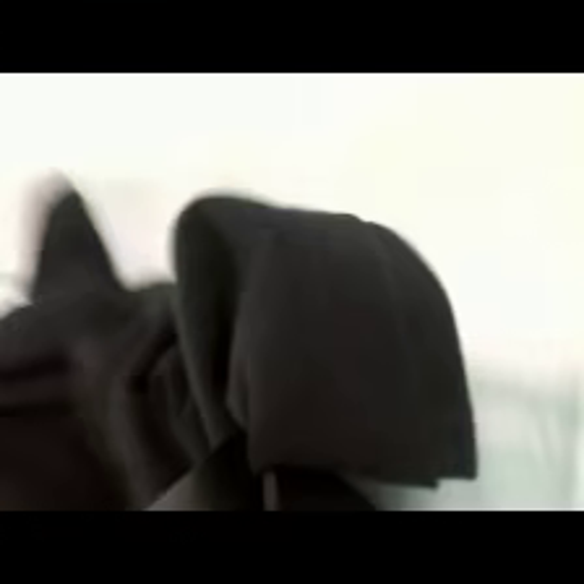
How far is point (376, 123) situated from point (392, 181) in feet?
0.08

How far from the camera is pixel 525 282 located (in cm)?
20.7

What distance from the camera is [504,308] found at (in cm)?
21.4

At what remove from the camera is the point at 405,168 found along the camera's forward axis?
0.739 feet

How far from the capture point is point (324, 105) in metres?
0.25

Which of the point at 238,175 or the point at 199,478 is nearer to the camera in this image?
the point at 199,478

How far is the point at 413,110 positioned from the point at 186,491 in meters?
0.16

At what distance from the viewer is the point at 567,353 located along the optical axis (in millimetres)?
204

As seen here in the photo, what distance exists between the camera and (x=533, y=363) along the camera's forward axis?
21.2cm

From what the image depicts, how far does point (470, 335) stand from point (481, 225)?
41 mm

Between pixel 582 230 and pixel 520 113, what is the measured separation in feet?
0.14

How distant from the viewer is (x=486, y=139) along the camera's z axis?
0.20 metres

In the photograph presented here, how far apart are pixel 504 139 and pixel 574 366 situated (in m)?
0.08

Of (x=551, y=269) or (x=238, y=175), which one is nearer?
(x=551, y=269)

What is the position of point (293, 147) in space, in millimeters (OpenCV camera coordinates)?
(17, -78, 263)

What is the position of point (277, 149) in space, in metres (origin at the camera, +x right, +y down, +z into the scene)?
(0.011, -0.079, 0.268)

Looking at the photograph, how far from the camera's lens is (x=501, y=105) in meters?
0.20

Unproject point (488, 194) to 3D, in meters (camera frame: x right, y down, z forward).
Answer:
(0.082, -0.045, 0.208)

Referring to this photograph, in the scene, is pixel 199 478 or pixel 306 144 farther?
pixel 306 144

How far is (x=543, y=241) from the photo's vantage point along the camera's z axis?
0.20 m
